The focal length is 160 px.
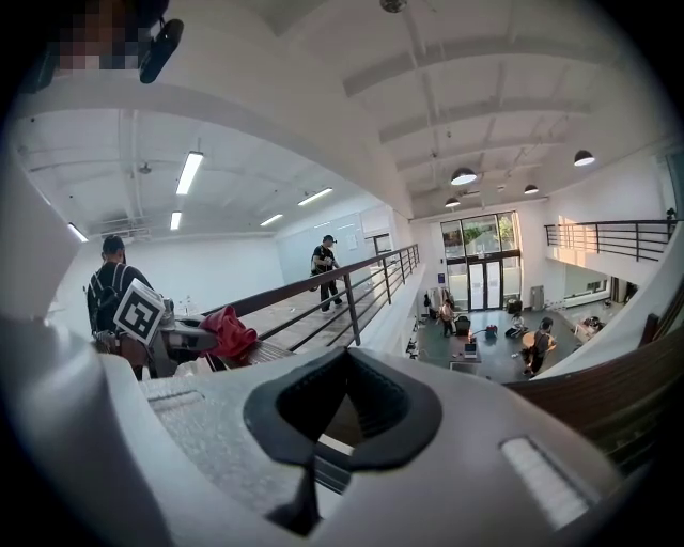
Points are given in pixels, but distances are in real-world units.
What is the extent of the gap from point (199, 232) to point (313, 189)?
406.9 cm

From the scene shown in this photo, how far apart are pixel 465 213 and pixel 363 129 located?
5553mm

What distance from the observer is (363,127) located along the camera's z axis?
2298mm

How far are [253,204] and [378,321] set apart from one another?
5549 millimetres

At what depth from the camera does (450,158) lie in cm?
348.1

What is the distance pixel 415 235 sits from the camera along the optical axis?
6780 millimetres

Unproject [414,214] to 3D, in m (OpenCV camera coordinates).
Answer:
(2.910, -2.411, 6.585)

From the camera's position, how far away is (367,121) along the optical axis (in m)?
2.420

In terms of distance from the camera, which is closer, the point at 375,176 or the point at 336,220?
the point at 375,176

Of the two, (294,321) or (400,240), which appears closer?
(294,321)

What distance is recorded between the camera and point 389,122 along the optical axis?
2.589m

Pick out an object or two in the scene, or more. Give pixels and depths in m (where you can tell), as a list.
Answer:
- handrail (615,395)
- cloth (227,331): 0.231 m

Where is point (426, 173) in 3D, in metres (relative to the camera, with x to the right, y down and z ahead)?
(2.683, -3.241, 4.683)

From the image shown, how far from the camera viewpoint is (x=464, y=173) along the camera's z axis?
2288 millimetres

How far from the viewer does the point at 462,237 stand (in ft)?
19.787

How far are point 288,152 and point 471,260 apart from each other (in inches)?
301.45

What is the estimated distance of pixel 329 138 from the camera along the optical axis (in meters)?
1.417

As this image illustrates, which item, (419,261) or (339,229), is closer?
(339,229)
